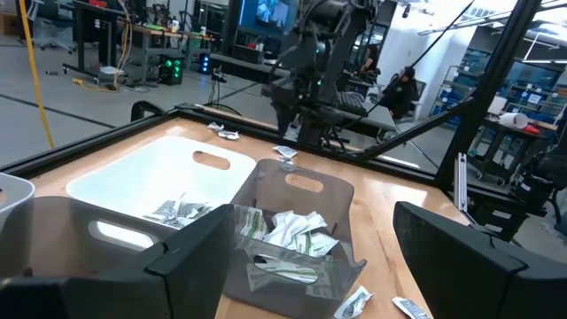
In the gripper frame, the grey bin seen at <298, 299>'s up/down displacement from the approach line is 6 inches down.
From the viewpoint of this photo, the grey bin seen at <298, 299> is 11 inches away.
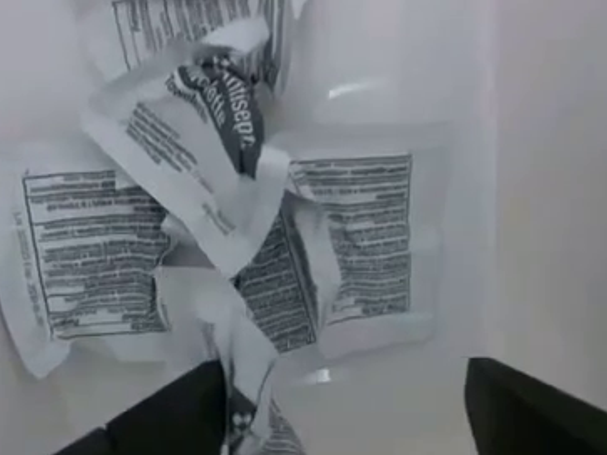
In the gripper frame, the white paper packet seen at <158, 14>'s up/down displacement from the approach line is 3 inches up.
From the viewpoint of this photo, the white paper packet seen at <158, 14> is 5 inches away.
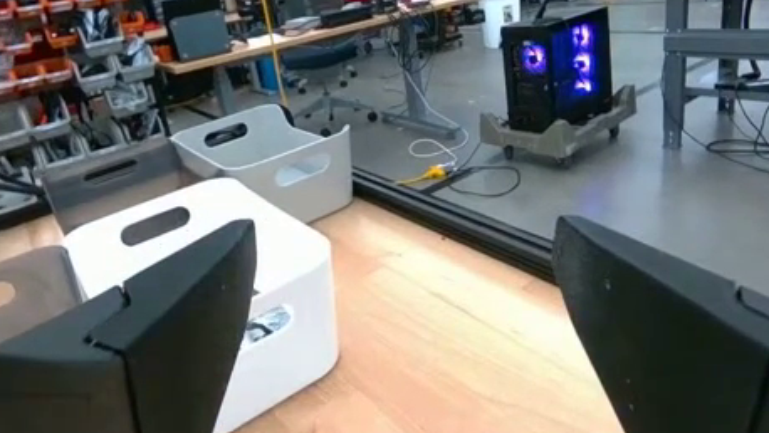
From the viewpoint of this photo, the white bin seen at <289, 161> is 20 inches away.
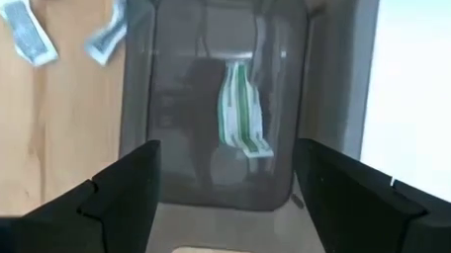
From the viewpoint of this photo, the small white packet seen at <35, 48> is 10 inches away.
